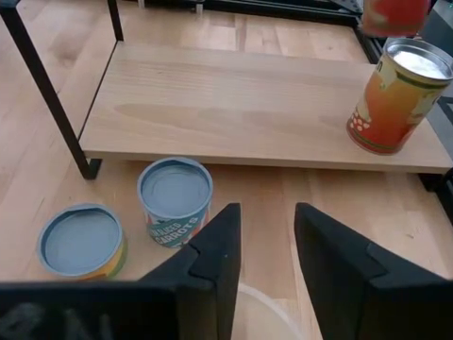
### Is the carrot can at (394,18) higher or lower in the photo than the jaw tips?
Higher

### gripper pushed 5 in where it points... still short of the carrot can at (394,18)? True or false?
True

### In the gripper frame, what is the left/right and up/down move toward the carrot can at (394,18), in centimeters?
right: 14.7, then up: 9.2

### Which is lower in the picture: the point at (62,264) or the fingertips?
The point at (62,264)

